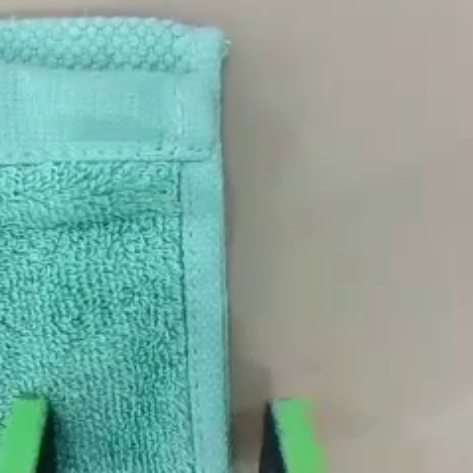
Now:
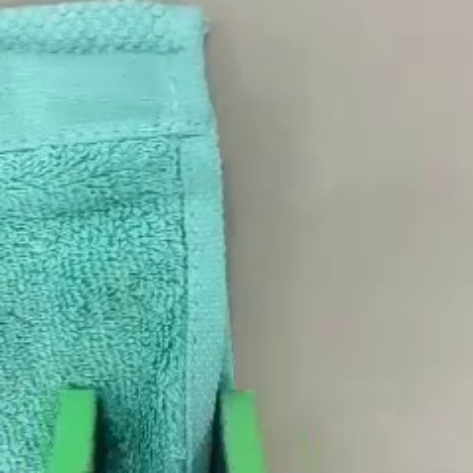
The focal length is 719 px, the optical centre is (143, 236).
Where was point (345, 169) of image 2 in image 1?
out of view
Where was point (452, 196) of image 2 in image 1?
out of view
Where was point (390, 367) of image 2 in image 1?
out of view
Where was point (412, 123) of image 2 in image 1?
out of view
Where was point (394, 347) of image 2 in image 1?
out of view
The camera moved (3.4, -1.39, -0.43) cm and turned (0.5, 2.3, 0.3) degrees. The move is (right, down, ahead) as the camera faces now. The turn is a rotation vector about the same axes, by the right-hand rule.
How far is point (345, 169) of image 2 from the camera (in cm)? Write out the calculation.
Match in image 1: out of view, so can't triangulate
Depth ≈ 14.7 cm
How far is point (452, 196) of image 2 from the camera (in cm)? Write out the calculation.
Match in image 1: out of view, so can't triangulate
Depth ≈ 14.9 cm
